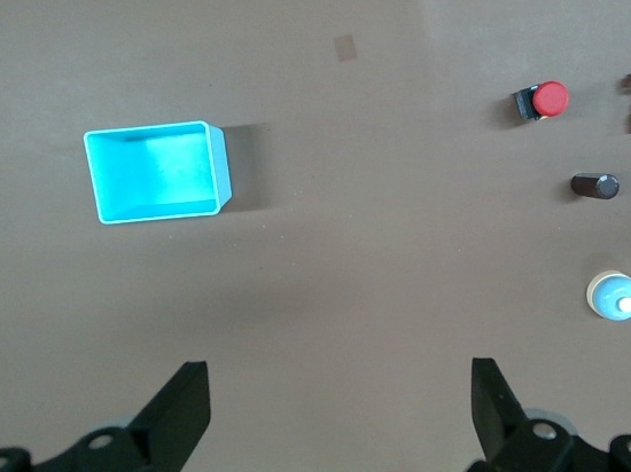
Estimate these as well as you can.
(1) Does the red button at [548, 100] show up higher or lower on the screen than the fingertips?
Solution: higher
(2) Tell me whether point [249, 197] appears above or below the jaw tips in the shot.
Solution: above
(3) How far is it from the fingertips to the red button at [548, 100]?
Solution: 42.0 centimetres
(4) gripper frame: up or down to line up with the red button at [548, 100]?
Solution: up
